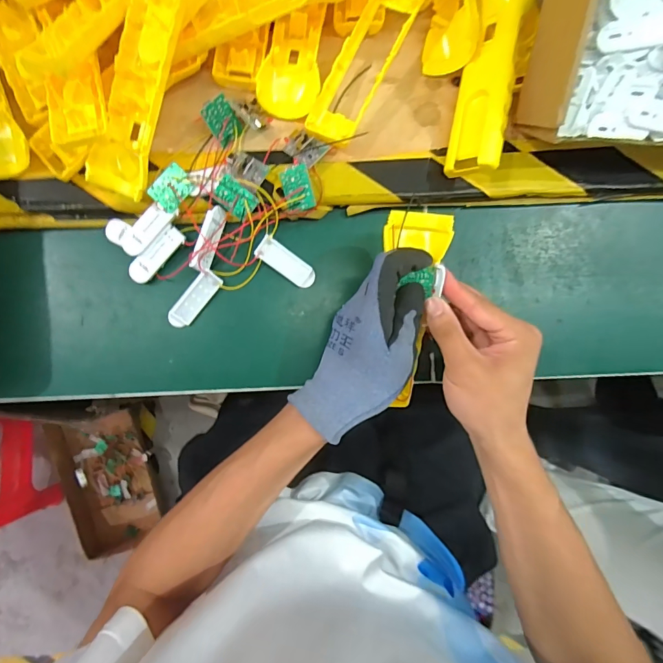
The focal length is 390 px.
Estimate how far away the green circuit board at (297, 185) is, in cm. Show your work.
Edge pixels: (291, 164), (303, 211)
Real size ≈ 4.2 cm
Size in pixels = sqrt((303 - 291)^2 + (211 - 164)^2) = 49 px
Depth = focal length * real size / size in pixels = 390 * 4.2 / 49 = 33.4 cm
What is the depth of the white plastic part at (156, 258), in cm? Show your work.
Edge pixels: (178, 230), (133, 280)
Real size ≈ 6.1 cm
Size in pixels = sqrt((178 - 133)^2 + (280 - 230)^2) = 67 px
Depth = focal length * real size / size in pixels = 390 * 6.1 / 67 = 35.5 cm
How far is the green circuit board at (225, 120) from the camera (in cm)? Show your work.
Edge pixels: (209, 101), (235, 141)
Real size ≈ 4.1 cm
Size in pixels = sqrt((235 - 209)^2 + (141 - 101)^2) = 48 px
Depth = focal length * real size / size in pixels = 390 * 4.1 / 48 = 33.3 cm
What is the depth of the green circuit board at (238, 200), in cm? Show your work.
Edge pixels: (216, 184), (254, 210)
Real size ≈ 3.9 cm
Size in pixels = sqrt((254 - 216)^2 + (210 - 184)^2) = 46 px
Depth = focal length * real size / size in pixels = 390 * 3.9 / 46 = 33.1 cm
